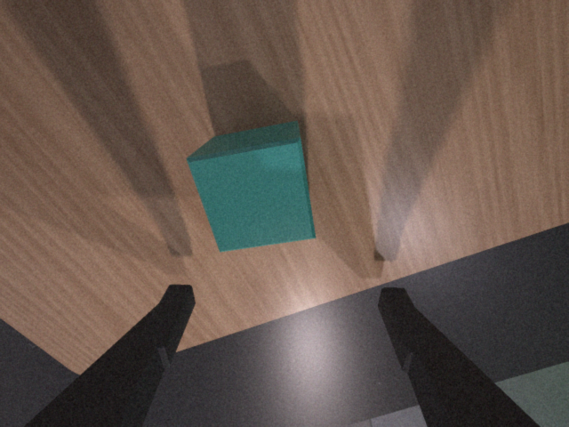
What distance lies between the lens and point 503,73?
0.239 ft

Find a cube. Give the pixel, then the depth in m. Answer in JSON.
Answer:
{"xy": [254, 187], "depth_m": 0.062}

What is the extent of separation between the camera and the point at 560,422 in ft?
5.332

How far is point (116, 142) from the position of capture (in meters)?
0.084

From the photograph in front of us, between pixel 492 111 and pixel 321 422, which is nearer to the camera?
pixel 492 111

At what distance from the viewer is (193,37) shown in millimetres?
71

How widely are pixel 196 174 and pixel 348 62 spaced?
0.051 meters

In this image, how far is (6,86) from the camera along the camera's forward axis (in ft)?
0.252

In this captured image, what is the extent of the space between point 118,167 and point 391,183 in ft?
0.296

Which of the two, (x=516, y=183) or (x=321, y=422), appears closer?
(x=516, y=183)

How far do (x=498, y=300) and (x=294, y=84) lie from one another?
0.393 feet

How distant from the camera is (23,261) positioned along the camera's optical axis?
106 mm

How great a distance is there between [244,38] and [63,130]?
0.205 feet

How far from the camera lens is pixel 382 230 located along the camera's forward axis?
96mm

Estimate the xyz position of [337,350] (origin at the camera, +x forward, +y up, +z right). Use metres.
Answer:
(0.129, -0.067, 0.026)

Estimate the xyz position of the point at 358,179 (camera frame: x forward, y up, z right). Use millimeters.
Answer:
(88, 11, 24)

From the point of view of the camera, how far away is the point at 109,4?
0.068 m

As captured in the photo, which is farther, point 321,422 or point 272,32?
point 321,422
